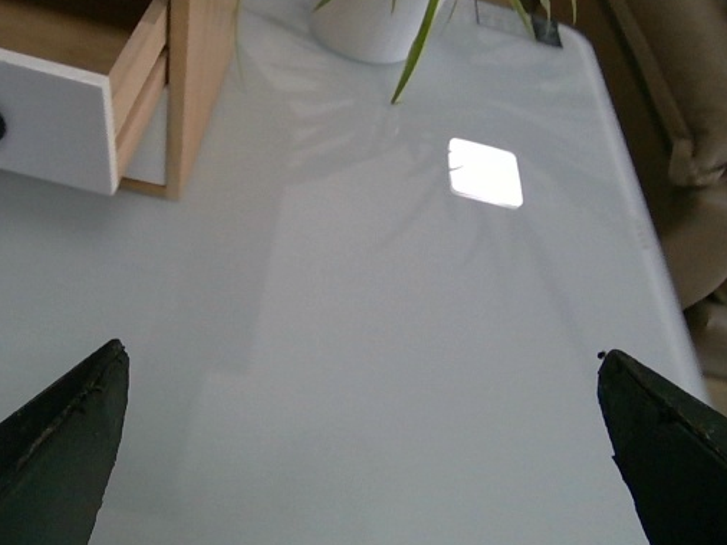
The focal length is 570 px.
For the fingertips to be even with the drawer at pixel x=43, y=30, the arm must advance 32 cm.
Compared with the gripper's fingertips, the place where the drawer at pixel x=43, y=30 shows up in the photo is higher.
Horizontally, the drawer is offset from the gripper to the left.
